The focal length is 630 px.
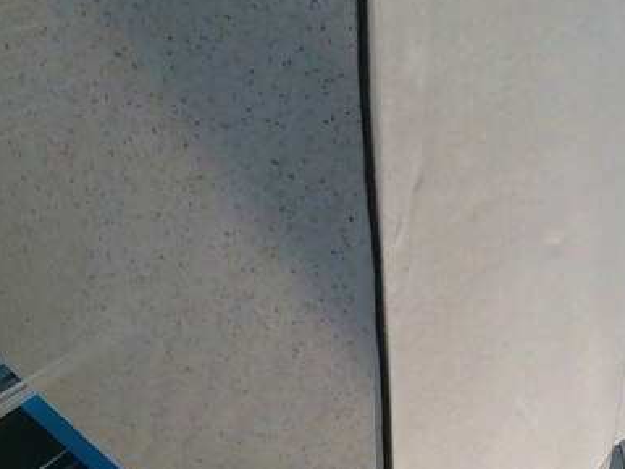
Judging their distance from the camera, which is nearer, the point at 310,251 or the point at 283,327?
the point at 310,251

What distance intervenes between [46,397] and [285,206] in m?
0.442

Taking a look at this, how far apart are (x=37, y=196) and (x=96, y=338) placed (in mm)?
127

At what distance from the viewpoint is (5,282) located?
605 millimetres

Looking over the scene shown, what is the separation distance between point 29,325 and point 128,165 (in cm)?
27.3

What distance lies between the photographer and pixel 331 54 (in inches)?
11.77

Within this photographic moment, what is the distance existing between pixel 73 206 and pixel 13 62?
102 mm

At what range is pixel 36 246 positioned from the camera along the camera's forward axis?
1.780 feet

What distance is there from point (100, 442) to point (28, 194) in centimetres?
26.7

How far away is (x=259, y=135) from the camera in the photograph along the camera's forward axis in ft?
1.137

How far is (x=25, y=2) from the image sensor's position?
16.45 inches

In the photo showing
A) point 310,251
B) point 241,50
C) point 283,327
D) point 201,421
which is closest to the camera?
point 241,50

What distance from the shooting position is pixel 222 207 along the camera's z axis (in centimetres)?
38.8

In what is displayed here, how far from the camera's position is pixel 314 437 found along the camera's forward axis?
0.429 m

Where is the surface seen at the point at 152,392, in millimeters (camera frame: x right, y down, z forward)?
(-132, 131, 534)

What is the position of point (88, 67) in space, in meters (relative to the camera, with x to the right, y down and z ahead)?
(-0.135, -0.100, 0.407)

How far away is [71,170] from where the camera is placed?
0.466 meters

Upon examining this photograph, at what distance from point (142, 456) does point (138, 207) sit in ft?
0.913

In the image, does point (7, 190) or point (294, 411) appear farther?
point (7, 190)

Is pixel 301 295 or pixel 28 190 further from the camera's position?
pixel 28 190

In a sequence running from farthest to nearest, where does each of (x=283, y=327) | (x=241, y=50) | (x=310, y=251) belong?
(x=283, y=327), (x=310, y=251), (x=241, y=50)

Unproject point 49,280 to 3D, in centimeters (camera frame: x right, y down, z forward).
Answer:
(-21.9, 4.0, 55.5)

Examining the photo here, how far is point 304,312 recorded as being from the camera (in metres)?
0.383
